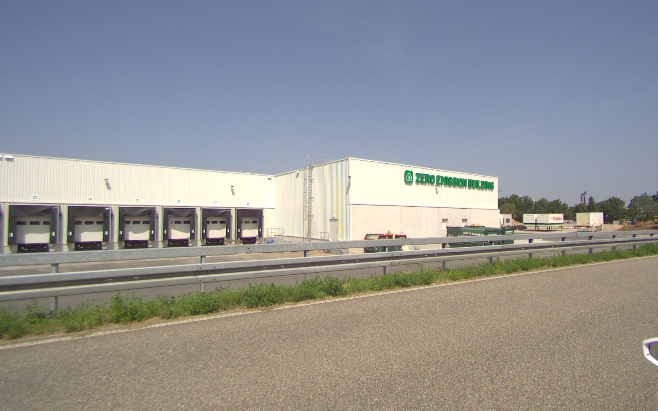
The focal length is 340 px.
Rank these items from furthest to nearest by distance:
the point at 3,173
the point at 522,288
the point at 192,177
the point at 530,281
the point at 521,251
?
the point at 192,177, the point at 3,173, the point at 521,251, the point at 530,281, the point at 522,288

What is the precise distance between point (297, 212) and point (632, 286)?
33.3 meters

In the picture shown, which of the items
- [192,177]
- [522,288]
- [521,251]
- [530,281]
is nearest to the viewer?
[522,288]

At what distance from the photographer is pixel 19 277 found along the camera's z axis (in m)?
17.0

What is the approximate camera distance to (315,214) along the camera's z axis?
116 feet

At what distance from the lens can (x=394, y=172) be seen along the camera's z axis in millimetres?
34322

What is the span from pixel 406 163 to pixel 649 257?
82.0 ft

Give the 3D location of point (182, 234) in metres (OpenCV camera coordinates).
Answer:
(-16.64, 2.87, 37.80)

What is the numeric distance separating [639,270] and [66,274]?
78.4ft

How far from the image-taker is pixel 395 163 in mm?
34301

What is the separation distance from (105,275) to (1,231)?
806 inches

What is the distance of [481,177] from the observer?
4300 cm

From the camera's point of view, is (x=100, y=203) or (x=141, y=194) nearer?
(x=100, y=203)

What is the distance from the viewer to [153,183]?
36.0m

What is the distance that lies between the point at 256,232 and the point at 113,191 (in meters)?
15.7

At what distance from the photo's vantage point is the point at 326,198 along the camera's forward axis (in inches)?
1321

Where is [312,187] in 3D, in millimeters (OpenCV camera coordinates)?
(-2025, -2135, 35801)

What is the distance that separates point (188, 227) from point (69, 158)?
1257 centimetres

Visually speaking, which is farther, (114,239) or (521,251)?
(114,239)

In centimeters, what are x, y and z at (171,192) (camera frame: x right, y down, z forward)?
(-1756, -160, 3703)

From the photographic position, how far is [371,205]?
106ft

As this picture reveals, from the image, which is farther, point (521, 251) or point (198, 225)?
point (198, 225)

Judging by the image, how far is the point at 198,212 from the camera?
1515 inches
